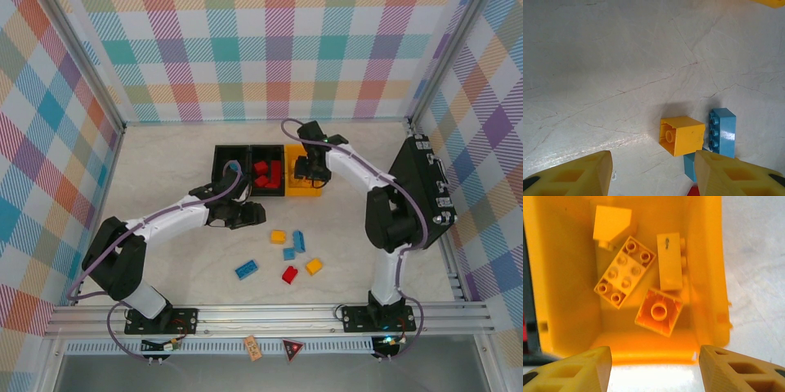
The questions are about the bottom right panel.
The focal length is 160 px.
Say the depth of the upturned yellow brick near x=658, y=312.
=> 13.7 cm
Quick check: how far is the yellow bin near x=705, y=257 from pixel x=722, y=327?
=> 4.4 cm
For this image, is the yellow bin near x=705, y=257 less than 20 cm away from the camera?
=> yes
